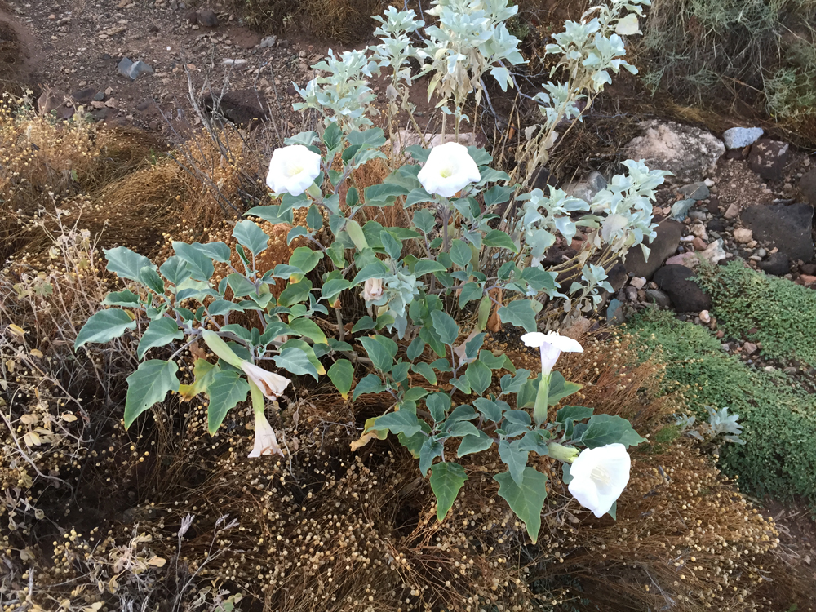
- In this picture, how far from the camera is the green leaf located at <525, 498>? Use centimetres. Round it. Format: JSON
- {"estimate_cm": 111}
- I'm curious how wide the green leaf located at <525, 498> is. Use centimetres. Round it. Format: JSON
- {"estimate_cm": 7}
